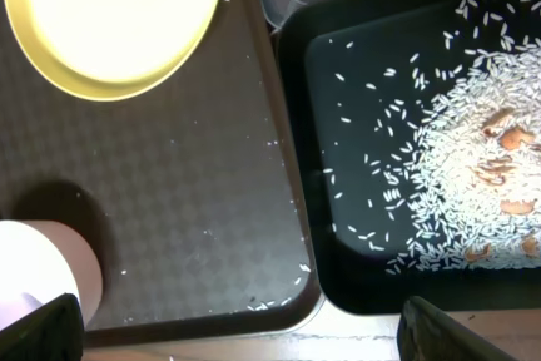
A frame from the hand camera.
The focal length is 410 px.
If this photo were cropped to just its left half, would most of the yellow plate at (109,15) survive the crop?
Answer: yes
Should a person facing the camera turn left to look at the brown tray at (159,169)?
Answer: no
If air were blown at the yellow plate at (109,15) from the photo's middle outward, which way would the yellow plate at (109,15) be pushed, left or right?
Answer: left
Which half of the picture (right or left) would you mask so that the part of the brown tray at (159,169) disappears?
Answer: left
